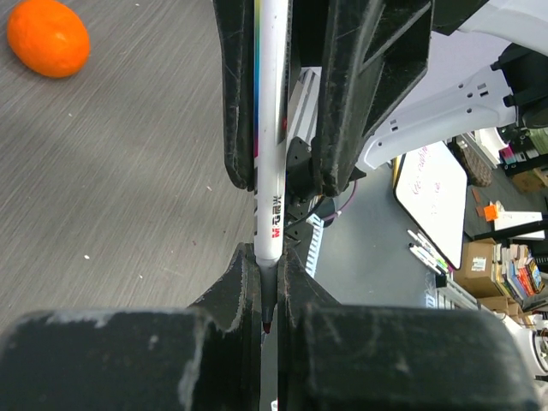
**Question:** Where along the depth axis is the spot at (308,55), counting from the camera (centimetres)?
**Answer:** Approximately 15.0 centimeters.

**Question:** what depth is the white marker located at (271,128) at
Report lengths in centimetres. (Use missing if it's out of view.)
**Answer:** Approximately 10.1 centimeters.

